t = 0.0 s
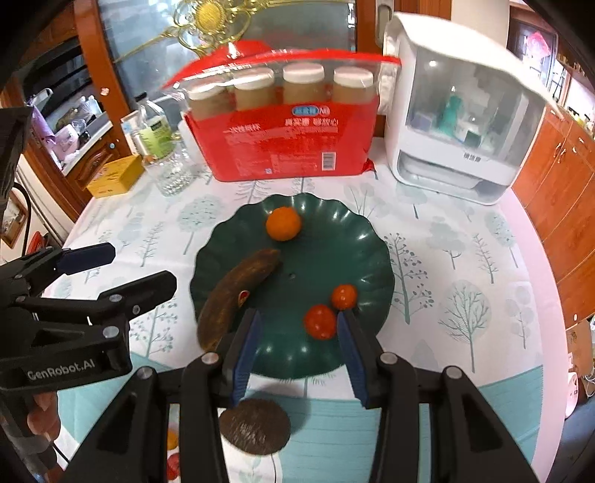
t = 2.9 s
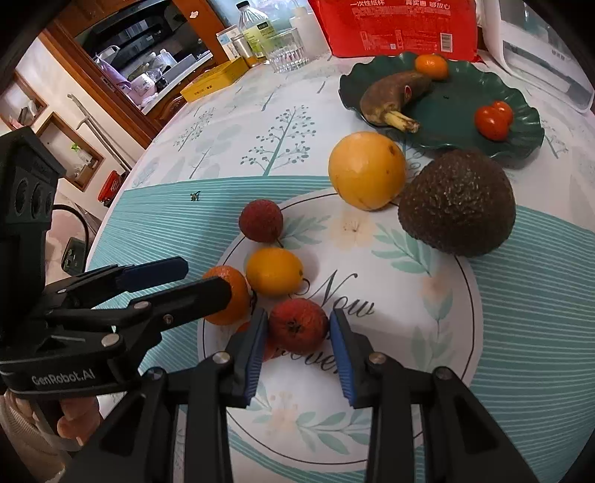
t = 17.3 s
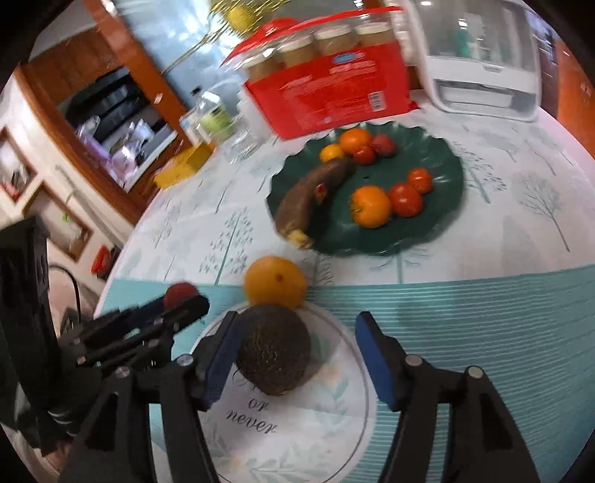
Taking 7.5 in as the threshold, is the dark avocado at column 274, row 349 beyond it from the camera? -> nope
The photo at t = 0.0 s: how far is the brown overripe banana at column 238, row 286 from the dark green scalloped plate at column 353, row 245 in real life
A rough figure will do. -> ~6 in
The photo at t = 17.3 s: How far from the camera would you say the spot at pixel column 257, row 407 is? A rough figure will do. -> About 6 in.
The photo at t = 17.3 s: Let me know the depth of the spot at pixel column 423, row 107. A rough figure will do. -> 13 in, roughly.
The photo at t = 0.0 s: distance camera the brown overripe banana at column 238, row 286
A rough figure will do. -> 9 in from the camera.
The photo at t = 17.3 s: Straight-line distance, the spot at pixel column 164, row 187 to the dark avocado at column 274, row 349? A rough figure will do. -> Estimated: 27 in.
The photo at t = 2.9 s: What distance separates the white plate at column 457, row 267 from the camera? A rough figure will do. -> Around 5 in.
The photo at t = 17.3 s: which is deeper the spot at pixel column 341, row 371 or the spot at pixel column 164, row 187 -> That's the spot at pixel column 164, row 187.
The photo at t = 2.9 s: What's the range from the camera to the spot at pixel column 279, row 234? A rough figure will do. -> That's 7 in.
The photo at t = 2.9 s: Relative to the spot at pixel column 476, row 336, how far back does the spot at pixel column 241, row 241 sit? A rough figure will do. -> It's 4 in farther away.
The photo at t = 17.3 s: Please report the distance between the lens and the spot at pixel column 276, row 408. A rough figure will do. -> I'd estimate 6 in.
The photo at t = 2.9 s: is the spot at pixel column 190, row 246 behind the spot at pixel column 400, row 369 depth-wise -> yep
